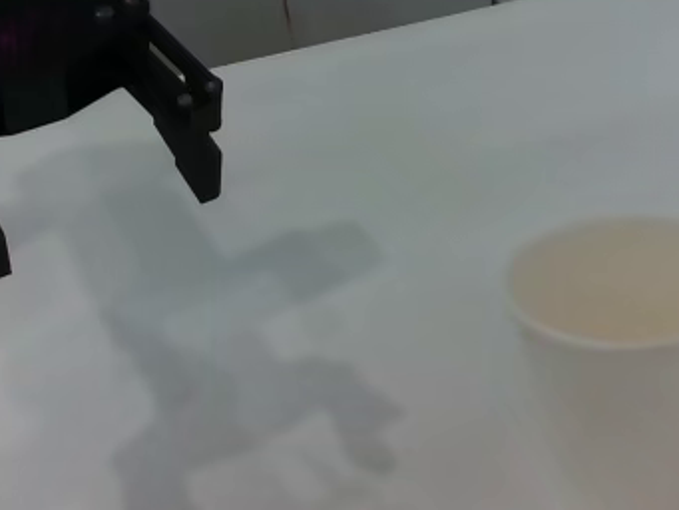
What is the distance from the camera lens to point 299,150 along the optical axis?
0.66 m

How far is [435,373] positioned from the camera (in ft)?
1.55

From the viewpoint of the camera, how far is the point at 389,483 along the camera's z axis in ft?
1.40

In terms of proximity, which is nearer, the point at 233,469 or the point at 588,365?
the point at 588,365

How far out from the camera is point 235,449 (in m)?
0.45

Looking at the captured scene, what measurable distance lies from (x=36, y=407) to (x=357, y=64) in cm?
33.8

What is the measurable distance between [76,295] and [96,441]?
11.0 centimetres

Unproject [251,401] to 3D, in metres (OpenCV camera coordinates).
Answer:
(-0.034, 0.058, 0.476)

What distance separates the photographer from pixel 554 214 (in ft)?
1.85

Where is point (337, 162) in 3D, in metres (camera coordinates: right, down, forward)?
(-0.001, -0.049, 0.638)

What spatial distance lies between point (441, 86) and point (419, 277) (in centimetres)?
20.1

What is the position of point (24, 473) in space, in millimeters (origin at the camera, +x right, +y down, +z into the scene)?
(-118, 82, 460)

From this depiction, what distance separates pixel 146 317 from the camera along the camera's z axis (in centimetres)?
53.7

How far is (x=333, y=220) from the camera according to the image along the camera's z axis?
58.8 cm

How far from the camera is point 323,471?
43.6 centimetres

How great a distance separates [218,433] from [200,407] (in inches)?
0.74

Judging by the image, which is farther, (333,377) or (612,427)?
(333,377)

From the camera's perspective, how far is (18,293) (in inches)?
22.49

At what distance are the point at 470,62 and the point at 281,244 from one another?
0.21m

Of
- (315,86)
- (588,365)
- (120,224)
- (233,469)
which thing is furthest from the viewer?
(315,86)

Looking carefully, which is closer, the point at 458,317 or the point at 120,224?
the point at 458,317

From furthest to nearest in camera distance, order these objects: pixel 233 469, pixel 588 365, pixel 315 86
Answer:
1. pixel 315 86
2. pixel 233 469
3. pixel 588 365

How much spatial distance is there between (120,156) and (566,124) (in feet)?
0.82
